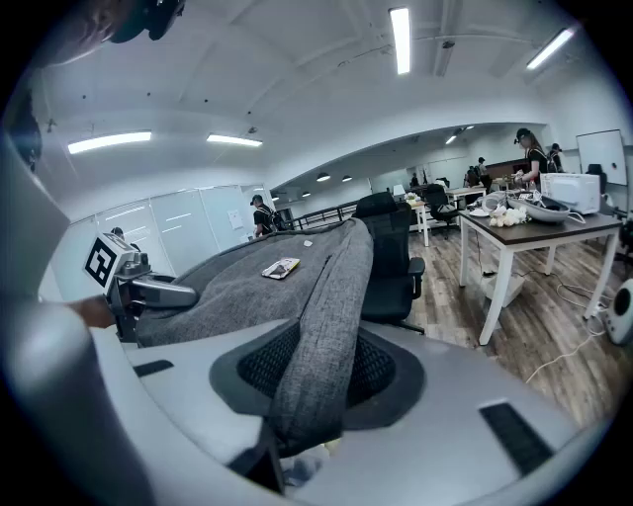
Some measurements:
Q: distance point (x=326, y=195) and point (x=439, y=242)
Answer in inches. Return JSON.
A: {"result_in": 178.1}
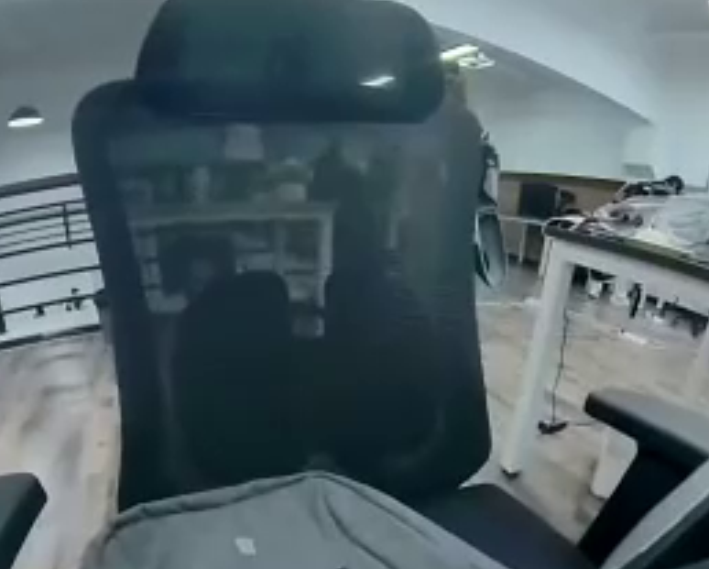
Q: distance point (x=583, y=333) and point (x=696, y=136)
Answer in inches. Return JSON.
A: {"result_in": 121.2}
